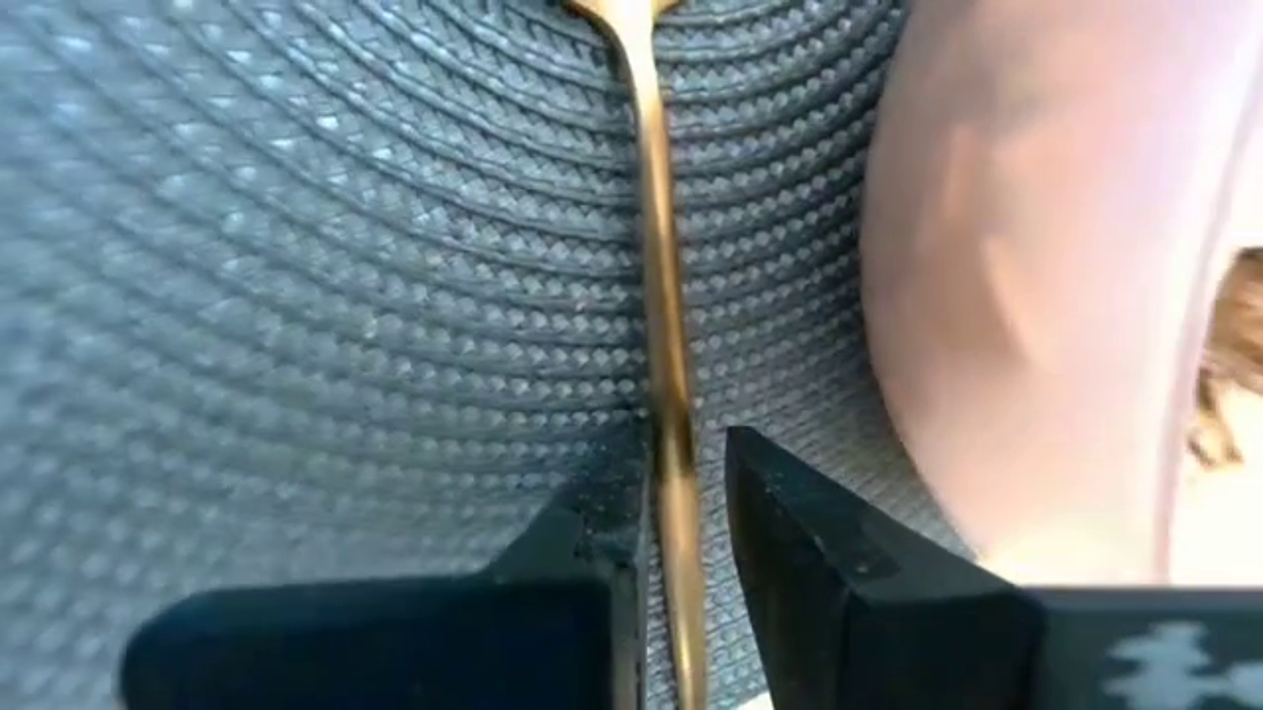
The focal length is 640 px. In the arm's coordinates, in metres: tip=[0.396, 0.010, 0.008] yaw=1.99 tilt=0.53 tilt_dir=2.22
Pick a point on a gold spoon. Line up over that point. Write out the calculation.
Gold spoon: at (658, 296)
Spot straight below the gripper: (682, 459)
Error right in the image ≈ -0.004 m
Error up in the image ≈ 0.028 m
Image right, in the arm's axes = (cos(yaw), sin(yaw)) = (cos(1.99), sin(1.99)) = (-0.407, 0.913)
Image up, in the arm's axes = (-sin(yaw), cos(yaw)) = (-0.913, -0.407)
Move = error right × image right + error up × image up = -0.004 × (-0.407, 0.913) + 0.028 × (-0.913, -0.407) = (-0.024, -0.015) m
New position = tip + move = (0.396, 0.010) + (-0.024, -0.015) = (0.372, -0.005) m
Distance to move = √((-0.024)² + (-0.015)²) = 0.028 m
Lined up before the move (within 0.02 m)? 0.028 ≥ 0.02, so no
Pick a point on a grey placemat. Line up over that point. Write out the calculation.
Grey placemat: at (297, 296)
Spot straight below the gripper: (682, 459)
Error right in the image ≈ -0.056 m
Error up in the image ≈ 0.032 m
Image right, in the arm's axes = (cos(yaw), sin(yaw)) = (cos(1.99), sin(1.99)) = (-0.407, 0.913)
Image up, in the arm's axes = (-sin(yaw), cos(yaw)) = (-0.913, -0.407)
Move = error right × image right + error up × image up = -0.056 × (-0.407, 0.913) + 0.032 × (-0.913, -0.407) = (-0.006, -0.064) m
New position = tip + move = (0.396, 0.010) + (-0.006, -0.064) = (0.390, -0.054) m
Distance to move = √((-0.006)² + (-0.064)²) = 0.064 m
Lined up before the move (within 0.02 m)? 0.064 ≥ 0.02, so no
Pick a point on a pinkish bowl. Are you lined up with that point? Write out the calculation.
Pinkish bowl: at (1068, 296)
Spot straight below the gripper: (682, 459)
Error right in the image ≈ 0.034 m
Error up in the image ≈ 0.031 m
Image right, in the arm's axes = (cos(yaw), sin(yaw)) = (cos(1.99), sin(1.99)) = (-0.407, 0.913)
Image up, in the arm's axes = (-sin(yaw), cos(yaw)) = (-0.913, -0.407)
Move = error right × image right + error up × image up = 0.034 × (-0.407, 0.913) + 0.031 × (-0.913, -0.407) = (-0.042, 0.018) m
New position = tip + move = (0.396, 0.010) + (-0.042, 0.018) = (0.354, 0.028) m
Distance to move = √((-0.042)² + 0.018²) = 0.046 m
Lined up (within 0.02 m)? 0.046 ≥ 0.02, so no
